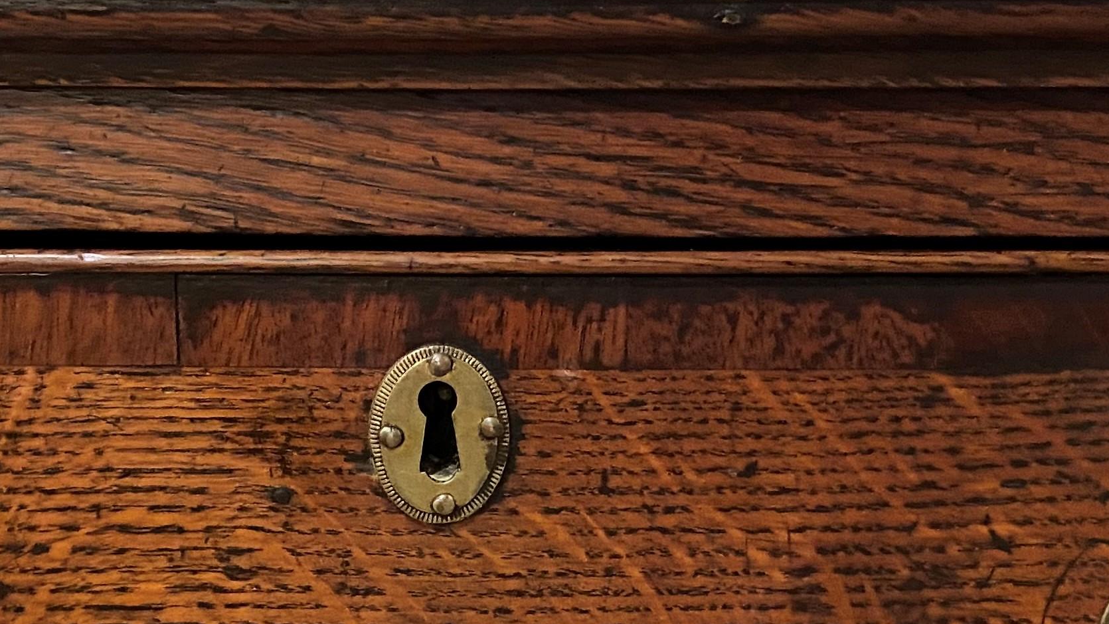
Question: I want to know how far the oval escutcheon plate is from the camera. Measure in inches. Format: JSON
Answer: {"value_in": 16}

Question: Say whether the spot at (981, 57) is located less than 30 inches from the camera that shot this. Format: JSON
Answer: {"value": true}

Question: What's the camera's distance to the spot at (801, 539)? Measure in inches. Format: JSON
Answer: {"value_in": 16}

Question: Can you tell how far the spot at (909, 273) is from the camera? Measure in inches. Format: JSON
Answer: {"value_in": 16}

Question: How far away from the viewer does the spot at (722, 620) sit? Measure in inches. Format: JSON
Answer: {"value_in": 16}

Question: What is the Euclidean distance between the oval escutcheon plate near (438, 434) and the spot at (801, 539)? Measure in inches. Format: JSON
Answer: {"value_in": 3}

